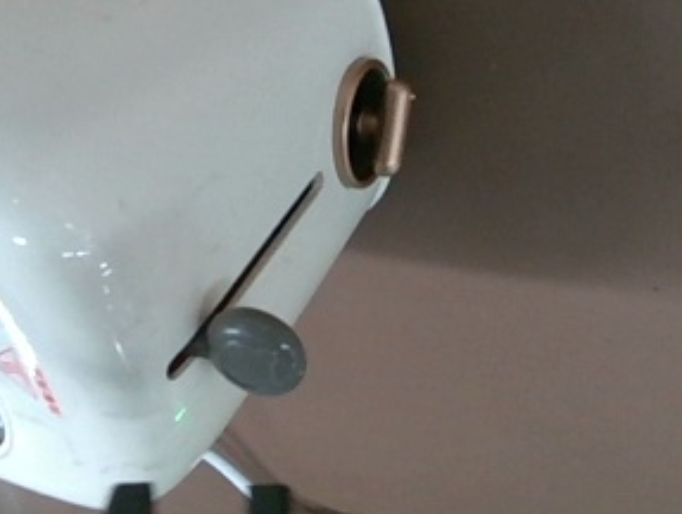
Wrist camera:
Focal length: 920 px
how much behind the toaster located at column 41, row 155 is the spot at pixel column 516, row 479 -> That's about 9.8 inches.
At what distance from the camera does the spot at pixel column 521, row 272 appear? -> I'd say 13.8 inches.
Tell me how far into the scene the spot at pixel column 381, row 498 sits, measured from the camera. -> Estimated at 19.4 inches.
